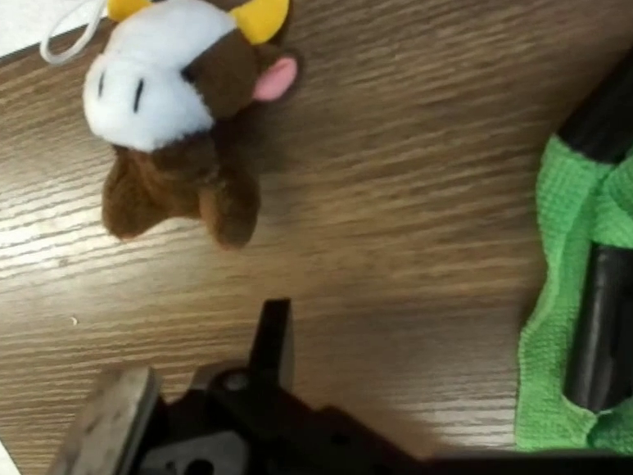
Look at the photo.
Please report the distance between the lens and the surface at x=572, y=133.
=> 144 mm.
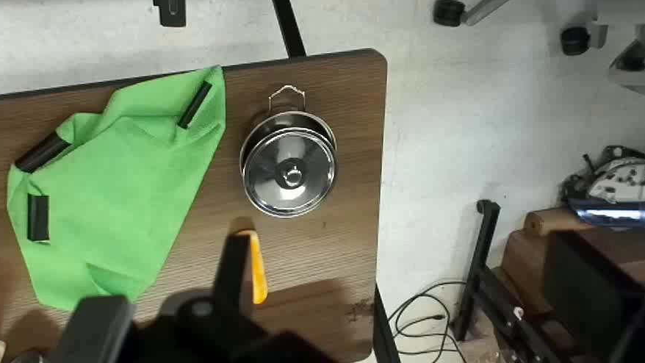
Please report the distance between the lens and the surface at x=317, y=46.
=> 1128 mm.
